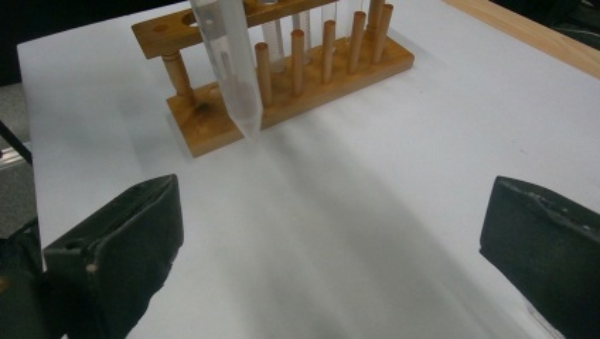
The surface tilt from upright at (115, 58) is 90 degrees.
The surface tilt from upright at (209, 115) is 88 degrees.
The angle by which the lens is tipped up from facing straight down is 37 degrees.
